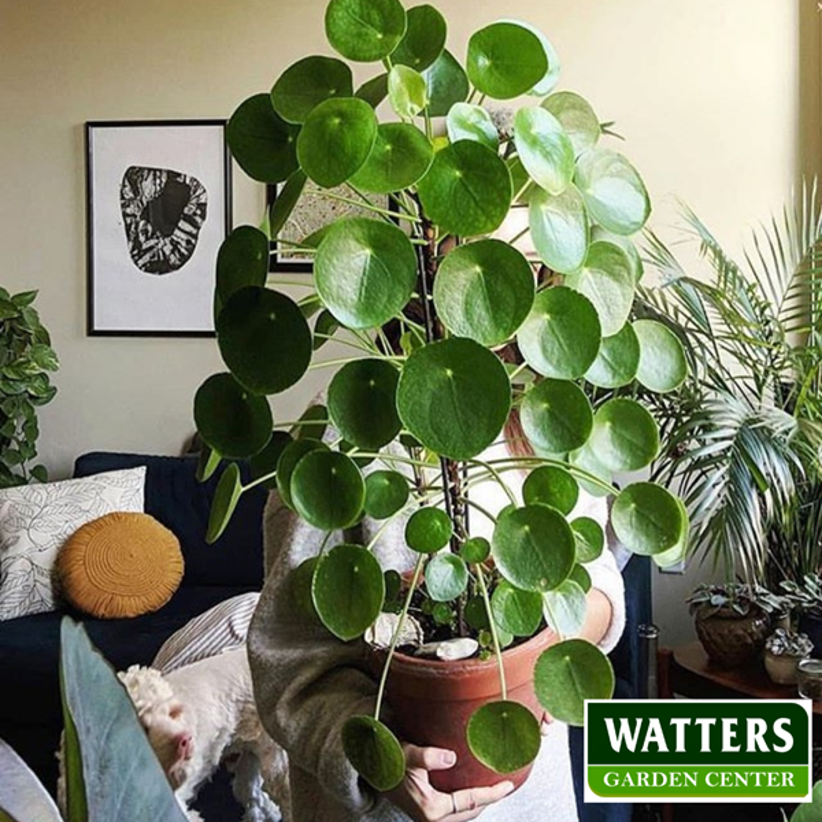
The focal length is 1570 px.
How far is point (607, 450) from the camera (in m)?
1.854
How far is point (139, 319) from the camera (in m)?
4.801
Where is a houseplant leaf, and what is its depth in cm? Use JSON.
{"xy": [110, 737], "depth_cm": 143.9}
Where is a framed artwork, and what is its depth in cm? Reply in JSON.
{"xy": [154, 225], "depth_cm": 478.5}
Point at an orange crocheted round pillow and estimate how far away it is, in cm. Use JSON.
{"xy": [121, 566], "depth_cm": 425.3}
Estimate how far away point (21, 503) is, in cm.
434.8
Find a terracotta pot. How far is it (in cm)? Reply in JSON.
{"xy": [454, 703], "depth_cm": 192.3}
